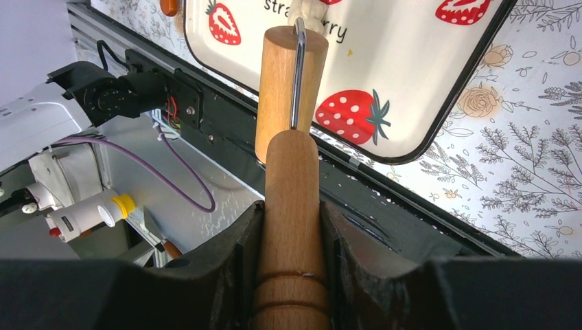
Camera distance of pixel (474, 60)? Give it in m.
roughly 0.241 m
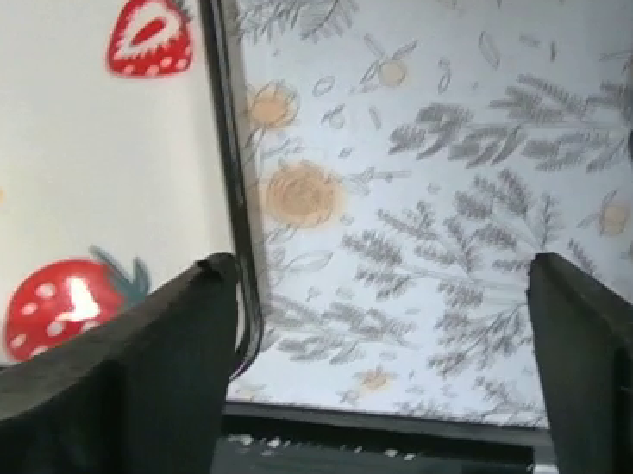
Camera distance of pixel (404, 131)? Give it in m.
roughly 0.270 m
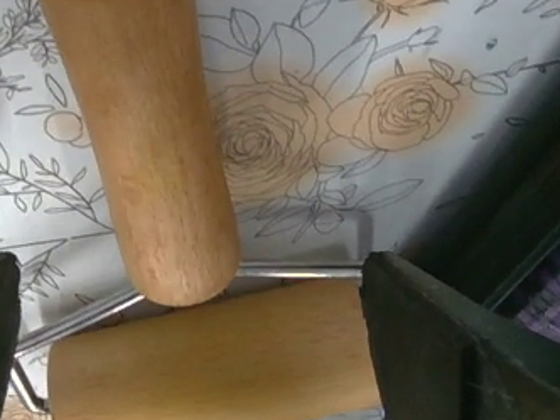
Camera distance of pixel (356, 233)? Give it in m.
roughly 0.225 m
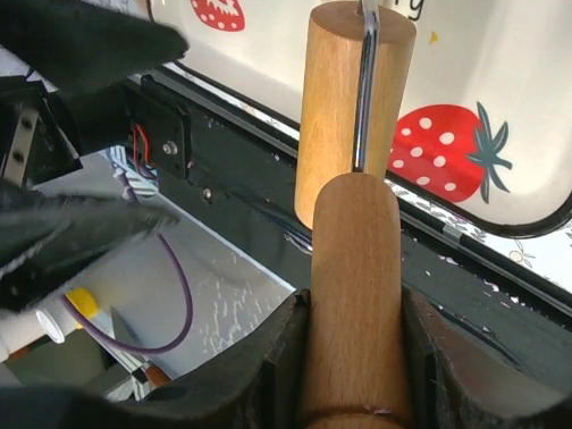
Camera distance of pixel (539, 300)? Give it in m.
roughly 0.292 m
